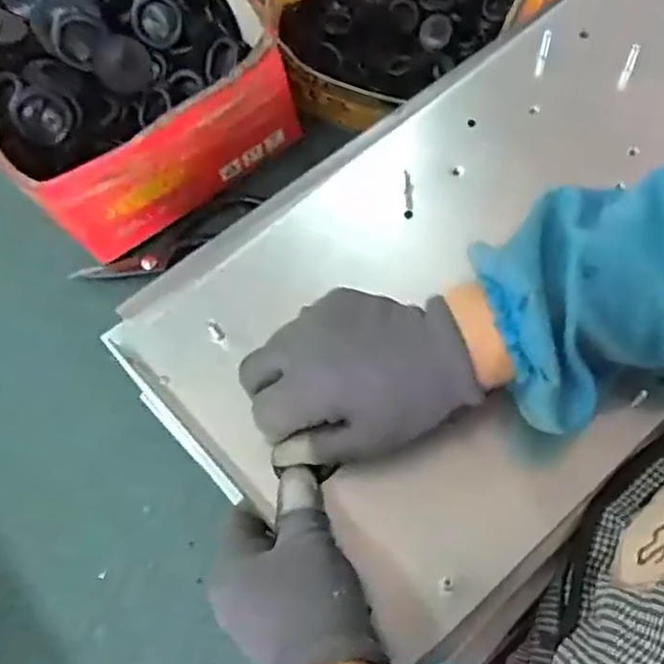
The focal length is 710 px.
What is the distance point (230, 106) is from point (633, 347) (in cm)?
34.2

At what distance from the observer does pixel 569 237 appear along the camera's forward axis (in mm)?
339

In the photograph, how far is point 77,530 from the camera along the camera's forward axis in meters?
0.530

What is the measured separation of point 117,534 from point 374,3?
48.0 centimetres

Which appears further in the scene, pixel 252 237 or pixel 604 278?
pixel 252 237

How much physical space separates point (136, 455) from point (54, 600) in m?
0.112

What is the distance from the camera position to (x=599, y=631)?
26.5 cm

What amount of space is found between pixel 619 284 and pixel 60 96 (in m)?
0.465

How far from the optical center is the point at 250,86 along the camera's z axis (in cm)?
55.0

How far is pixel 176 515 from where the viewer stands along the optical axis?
52.7 cm

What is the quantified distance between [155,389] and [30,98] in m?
0.290

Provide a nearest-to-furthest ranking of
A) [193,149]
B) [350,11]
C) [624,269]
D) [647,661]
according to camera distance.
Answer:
[647,661] < [624,269] < [193,149] < [350,11]

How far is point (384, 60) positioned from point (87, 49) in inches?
9.30

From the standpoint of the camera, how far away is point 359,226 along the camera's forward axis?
47.8 cm

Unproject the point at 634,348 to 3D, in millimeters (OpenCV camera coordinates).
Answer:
(157, 8, 351)

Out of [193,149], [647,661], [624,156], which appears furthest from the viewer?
[193,149]

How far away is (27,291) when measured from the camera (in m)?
0.611

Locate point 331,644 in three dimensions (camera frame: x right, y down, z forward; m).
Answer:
(0.000, 0.141, 0.313)

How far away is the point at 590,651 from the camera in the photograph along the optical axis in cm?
26.4

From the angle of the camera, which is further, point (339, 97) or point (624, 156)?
point (339, 97)

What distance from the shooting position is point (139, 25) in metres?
0.658

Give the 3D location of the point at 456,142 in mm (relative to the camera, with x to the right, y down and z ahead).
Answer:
(86, -125, 483)

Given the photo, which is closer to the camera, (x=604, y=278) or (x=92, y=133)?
(x=604, y=278)
